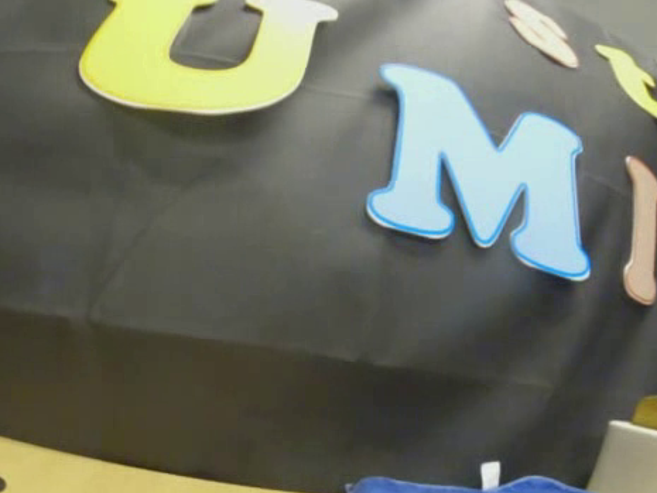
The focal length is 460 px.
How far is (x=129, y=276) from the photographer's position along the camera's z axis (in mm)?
488

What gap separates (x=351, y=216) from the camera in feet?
1.873

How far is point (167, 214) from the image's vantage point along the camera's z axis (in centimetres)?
51.9

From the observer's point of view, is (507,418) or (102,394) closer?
(102,394)

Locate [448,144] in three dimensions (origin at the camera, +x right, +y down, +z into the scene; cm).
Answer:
(17.7, -17.7, 64.2)

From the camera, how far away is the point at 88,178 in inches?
19.45

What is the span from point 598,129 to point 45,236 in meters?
0.915

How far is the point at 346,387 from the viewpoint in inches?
20.30

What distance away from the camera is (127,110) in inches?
20.77

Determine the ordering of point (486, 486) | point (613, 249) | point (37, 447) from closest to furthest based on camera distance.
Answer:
point (37, 447) → point (486, 486) → point (613, 249)

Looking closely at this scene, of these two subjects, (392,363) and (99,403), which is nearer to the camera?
(99,403)

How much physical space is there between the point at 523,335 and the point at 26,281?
0.653 metres

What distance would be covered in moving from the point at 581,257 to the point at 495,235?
0.167 metres

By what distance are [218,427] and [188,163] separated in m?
0.371

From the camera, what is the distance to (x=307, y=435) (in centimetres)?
49.2

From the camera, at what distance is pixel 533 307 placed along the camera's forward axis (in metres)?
0.600

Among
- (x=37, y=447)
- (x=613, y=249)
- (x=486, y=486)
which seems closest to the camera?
(x=37, y=447)

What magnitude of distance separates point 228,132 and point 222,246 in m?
0.177

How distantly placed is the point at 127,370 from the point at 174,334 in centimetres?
7.5

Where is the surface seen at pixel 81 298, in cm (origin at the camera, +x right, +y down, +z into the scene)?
(-28.5, 5.7, 46.5)

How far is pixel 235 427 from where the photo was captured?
1.564ft

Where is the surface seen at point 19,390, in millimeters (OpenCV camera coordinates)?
(-374, 178, 425)

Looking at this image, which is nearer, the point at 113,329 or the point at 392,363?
the point at 113,329
